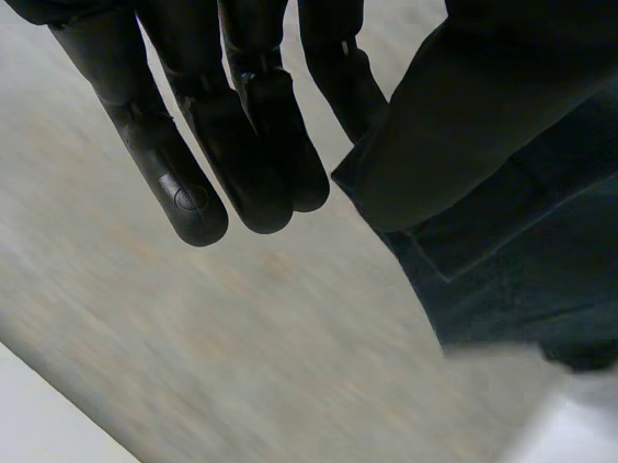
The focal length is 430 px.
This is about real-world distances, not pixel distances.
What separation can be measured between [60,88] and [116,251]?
0.938ft

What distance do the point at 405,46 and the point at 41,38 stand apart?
593 millimetres

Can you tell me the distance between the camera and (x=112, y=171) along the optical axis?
700 millimetres

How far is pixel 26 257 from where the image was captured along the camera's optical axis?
2.371ft

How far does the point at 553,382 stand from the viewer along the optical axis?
1.971 feet

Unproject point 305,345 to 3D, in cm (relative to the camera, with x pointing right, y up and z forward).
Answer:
(-0.6, -17.6, 65.9)

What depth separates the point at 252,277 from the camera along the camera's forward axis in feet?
2.203

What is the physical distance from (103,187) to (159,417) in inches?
15.11

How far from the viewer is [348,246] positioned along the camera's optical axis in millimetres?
650

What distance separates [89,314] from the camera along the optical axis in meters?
0.706

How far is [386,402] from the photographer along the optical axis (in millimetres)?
641

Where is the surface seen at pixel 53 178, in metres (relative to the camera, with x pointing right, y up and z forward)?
(-0.425, 0.087, 0.715)

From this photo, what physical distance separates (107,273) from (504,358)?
0.629 meters

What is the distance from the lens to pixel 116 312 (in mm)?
700

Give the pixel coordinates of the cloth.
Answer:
(533, 181)
